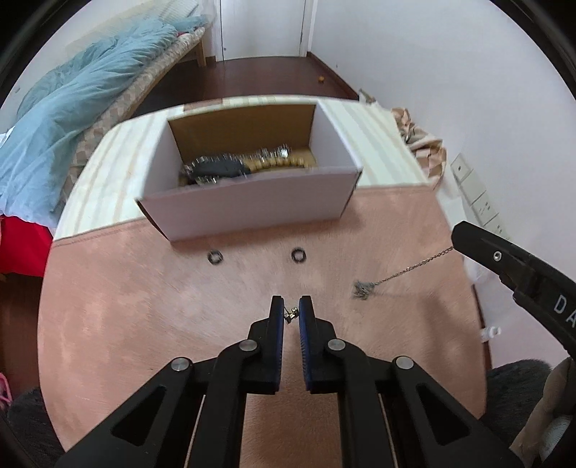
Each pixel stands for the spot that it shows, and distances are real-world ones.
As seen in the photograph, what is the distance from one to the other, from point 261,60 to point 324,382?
93.57 inches

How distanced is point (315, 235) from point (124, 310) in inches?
8.04

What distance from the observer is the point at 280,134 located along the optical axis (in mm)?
243

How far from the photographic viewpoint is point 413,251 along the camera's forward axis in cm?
21.4

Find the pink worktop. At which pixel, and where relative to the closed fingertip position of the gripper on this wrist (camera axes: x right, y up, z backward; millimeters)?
(180, 323), offset (-93, -33, -33)

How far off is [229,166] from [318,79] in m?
1.705

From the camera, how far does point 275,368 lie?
2.59 inches

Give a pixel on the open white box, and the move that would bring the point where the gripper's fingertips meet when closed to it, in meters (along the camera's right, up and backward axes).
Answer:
(251, 213), offset (-0.032, 0.061, -0.055)

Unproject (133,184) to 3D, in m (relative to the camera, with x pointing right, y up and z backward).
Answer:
(-0.205, 0.078, -0.230)

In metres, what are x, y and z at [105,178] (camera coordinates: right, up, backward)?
(-0.275, 0.098, -0.233)

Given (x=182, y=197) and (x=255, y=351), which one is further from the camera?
(x=182, y=197)

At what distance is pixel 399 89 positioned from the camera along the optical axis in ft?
2.509

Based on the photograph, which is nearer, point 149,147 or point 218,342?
point 218,342

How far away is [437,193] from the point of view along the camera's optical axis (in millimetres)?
624

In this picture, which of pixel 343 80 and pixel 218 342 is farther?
pixel 343 80

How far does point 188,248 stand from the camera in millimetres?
196

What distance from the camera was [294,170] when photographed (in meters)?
0.248

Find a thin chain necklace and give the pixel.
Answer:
(413, 267)

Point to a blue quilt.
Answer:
(89, 89)

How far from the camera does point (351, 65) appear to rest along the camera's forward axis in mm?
1077

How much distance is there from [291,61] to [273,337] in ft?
7.765
